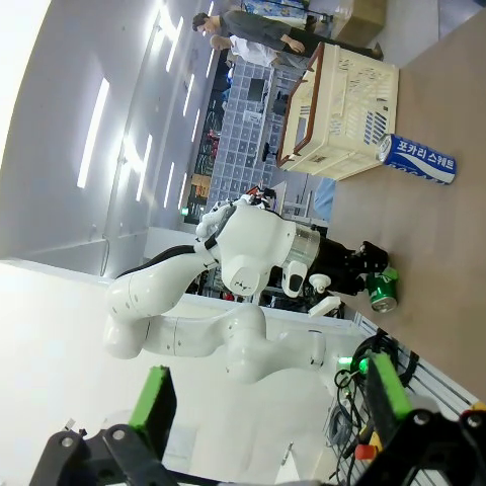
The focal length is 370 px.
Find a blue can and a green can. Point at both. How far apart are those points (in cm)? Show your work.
Blue can: pixel (411, 157), depth ≈ 48.7 cm
Green can: pixel (380, 284), depth ≈ 64.0 cm
Offset in the image plane ≈ 19.7 cm
Depth offset = 64.0 - 48.7 = 15.3 cm
Distance = √(offset in the image plane² + depth offset²) = √(19.7² + 15.3²) = 24.9 cm
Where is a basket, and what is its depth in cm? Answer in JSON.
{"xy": [341, 105], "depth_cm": 73.0}
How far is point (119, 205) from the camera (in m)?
4.124
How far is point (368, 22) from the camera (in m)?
3.503
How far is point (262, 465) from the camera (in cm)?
207.5
